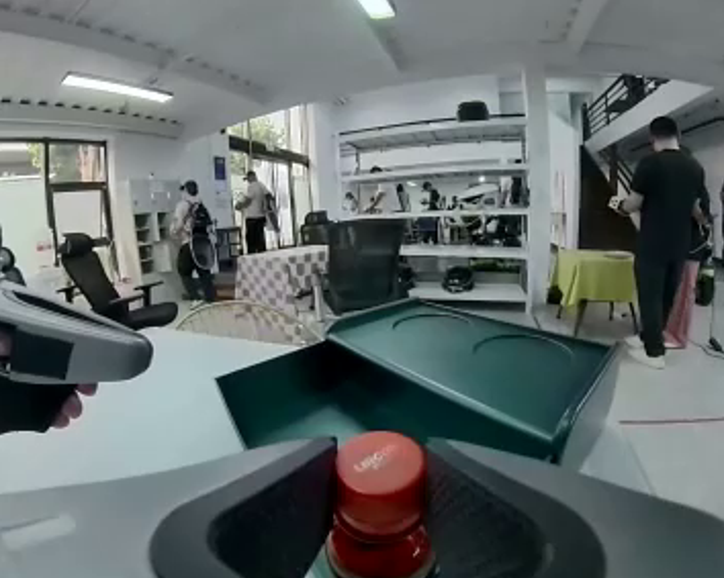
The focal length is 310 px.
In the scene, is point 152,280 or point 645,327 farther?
point 152,280

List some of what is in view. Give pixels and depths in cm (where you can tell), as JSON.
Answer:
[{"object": "open dark green box", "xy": [450, 362], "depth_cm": 23.8}, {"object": "bottle", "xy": [379, 499]}]

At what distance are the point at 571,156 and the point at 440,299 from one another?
3.603 metres

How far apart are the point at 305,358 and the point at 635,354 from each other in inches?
99.14

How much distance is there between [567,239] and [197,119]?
6485 millimetres

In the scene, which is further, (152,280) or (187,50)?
(152,280)

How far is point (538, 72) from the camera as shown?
258.2 centimetres

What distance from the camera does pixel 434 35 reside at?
2627mm

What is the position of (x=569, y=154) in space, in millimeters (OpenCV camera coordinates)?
(3390, -2246, 4214)

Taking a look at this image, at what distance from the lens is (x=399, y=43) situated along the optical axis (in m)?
2.824

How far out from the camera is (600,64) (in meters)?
2.366

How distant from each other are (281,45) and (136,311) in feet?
9.592

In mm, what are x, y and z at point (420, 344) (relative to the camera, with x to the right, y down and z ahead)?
(53, 51, 275)

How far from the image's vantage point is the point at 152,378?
1.263ft

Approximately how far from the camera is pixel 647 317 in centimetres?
160.1

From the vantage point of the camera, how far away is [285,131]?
219.67 inches

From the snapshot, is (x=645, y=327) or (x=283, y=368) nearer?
(x=283, y=368)

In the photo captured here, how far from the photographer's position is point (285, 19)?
2270 mm
